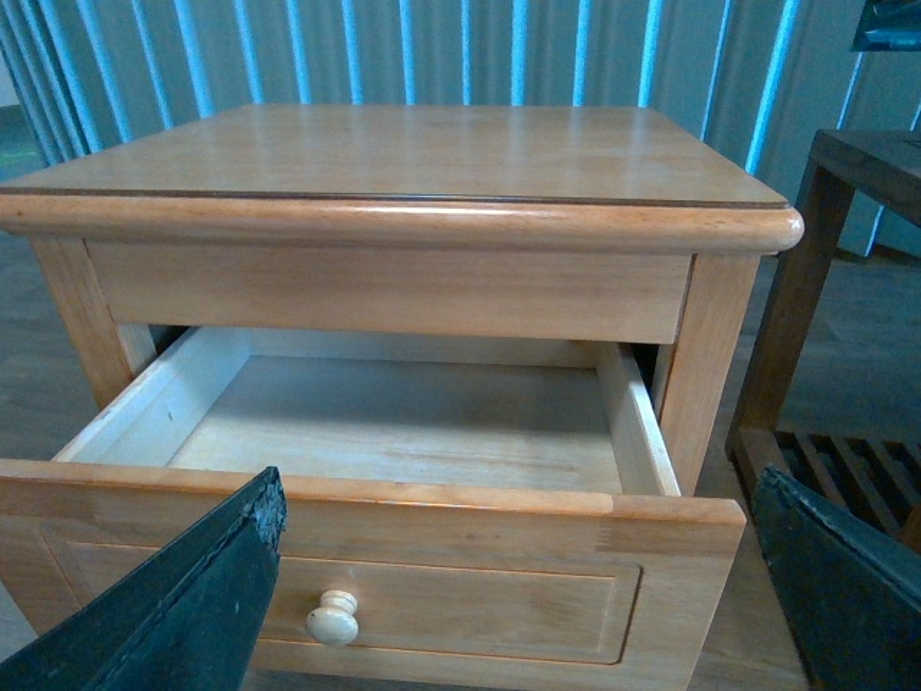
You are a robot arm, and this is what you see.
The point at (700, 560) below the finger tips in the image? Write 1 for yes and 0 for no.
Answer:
1
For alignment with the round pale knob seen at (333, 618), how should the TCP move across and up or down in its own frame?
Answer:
left 7.0 cm, down 17.8 cm
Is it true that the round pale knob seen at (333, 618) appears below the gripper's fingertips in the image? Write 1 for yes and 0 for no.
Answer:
1
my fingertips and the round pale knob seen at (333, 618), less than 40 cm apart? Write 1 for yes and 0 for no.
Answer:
1
